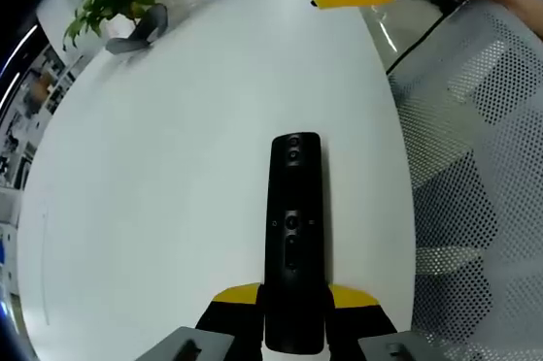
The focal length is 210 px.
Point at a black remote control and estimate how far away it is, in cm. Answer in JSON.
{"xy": [294, 282], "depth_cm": 10.7}
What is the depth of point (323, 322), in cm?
9.9
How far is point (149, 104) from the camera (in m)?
0.205
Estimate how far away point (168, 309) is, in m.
0.118
